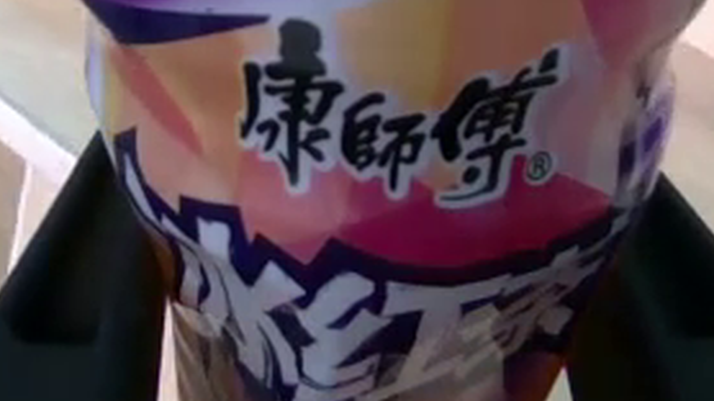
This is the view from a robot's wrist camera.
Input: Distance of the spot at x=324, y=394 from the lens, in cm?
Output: 8.9 centimetres
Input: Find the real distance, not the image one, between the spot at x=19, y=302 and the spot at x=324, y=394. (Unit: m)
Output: 0.032 metres
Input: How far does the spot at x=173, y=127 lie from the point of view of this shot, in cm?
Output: 7.3 centimetres
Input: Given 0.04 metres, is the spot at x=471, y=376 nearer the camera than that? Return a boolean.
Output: false
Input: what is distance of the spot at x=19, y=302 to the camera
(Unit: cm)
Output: 8.3 centimetres
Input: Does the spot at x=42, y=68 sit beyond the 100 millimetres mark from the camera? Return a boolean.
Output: true
